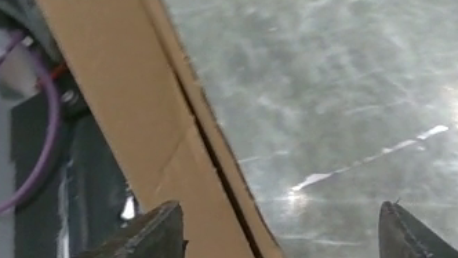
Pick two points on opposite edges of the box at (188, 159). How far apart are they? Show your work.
True size ≈ 3.5 cm
Edges: (132, 186), (227, 142)
Size in pixels = √((227 − 132)² + (186 − 142)²) = 105 px
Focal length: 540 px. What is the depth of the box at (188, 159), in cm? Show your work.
Depth = focal length × true size ÷ size in pixels = 540 × 3.5 ÷ 105 = 18.0 cm
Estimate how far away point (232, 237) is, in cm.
19.6
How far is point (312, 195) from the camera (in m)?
0.384
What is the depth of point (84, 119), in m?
0.495
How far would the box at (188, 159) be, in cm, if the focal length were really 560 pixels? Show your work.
Depth = focal length × true size ÷ size in pixels = 560 × 3.5 ÷ 105 = 18.7 cm
